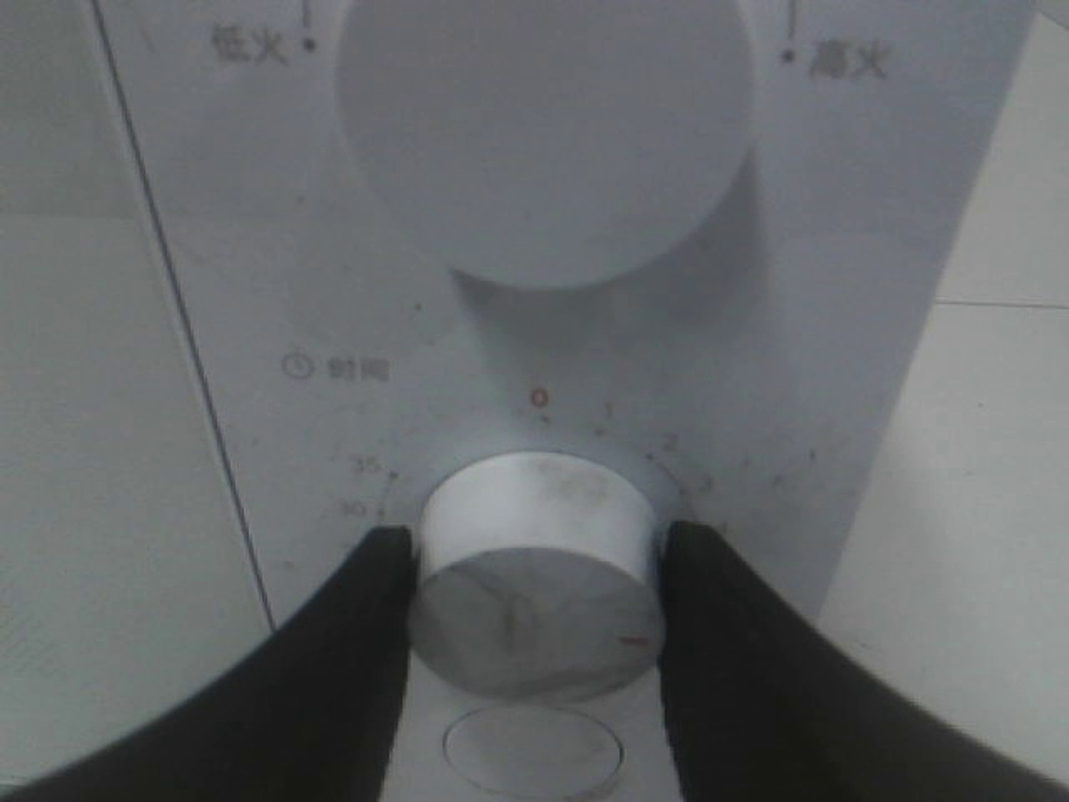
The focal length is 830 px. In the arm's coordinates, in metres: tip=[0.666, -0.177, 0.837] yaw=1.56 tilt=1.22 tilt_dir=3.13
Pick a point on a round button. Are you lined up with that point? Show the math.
Round button: pixel (530, 747)
Going straight down, the gripper lands at: (535, 585)
Offset right in the image ≈ 0.002 m
Offset up in the image ≈ 0.005 m (measured in the arm's xy plane; from this camera angle, the point appears below the landing spot)
Image right, in the arm's axes = (cos(yaw), sin(yaw)) = (cos(1.56), sin(1.56)) = (0.011, 1.000)
Image up, in the arm's axes = (-sin(yaw), cos(yaw)) = (-1.000, 0.011)
Move = offset right × image right + offset up × image up = 0.002 × (0.011, 1.000) + 0.005 × (-1.000, 0.011) = (-0.005, 0.002) m
New position = tip + move = (0.666, -0.177) + (-0.005, 0.002) = (0.661, -0.175) m
Length of the move = √((-0.005)² + 0.002²) = 0.005 m
Lined up (within 0.02 m)? 0.005 < 0.02, so yes
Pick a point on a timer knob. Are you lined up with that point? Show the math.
Timer knob: pixel (530, 585)
Going straight down, the gripper lands at: (535, 585)
Offset right in the image ≈ -0.001 m
Offset up in the image ≈ -0.007 m
Image right, in the arm's axes = (cos(yaw), sin(yaw)) = (cos(1.56), sin(1.56)) = (0.011, 1.000)
Image up, in the arm's axes = (-sin(yaw), cos(yaw)) = (-1.000, 0.011)
Move = offset right × image right + offset up × image up = -0.001 × (0.011, 1.000) + (-0.007) × (-1.000, 0.011) = (0.007, -0.001) m
New position = tip + move = (0.666, -0.177) + (0.007, -0.001) = (0.673, -0.178) m
Length of the move = √(0.007² + (-0.001)²) = 0.007 m
Lined up (within 0.02 m)? 0.007 < 0.02, so yes
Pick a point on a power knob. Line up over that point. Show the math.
Power knob: pixel (545, 132)
Going straight down, the gripper lands at: (535, 585)
Offset right in the image ≈ -0.002 m
Offset up in the image ≈ -0.002 m
Image right, in the arm's axes = (cos(yaw), sin(yaw)) = (cos(1.56), sin(1.56)) = (0.011, 1.000)
Image up, in the arm's axes = (-sin(yaw), cos(yaw)) = (-1.000, 0.011)
Move = offset right × image right + offset up × image up = -0.002 × (0.011, 1.000) + (-0.002) × (-1.000, 0.011) = (0.002, -0.002) m
New position = tip + move = (0.666, -0.177) + (0.002, -0.002) = (0.668, -0.179) m
Length of the move = √(0.002² + (-0.002)²) = 0.003 m
Lined up before the move (within 0.02 m)? 0.003 < 0.02, so yes
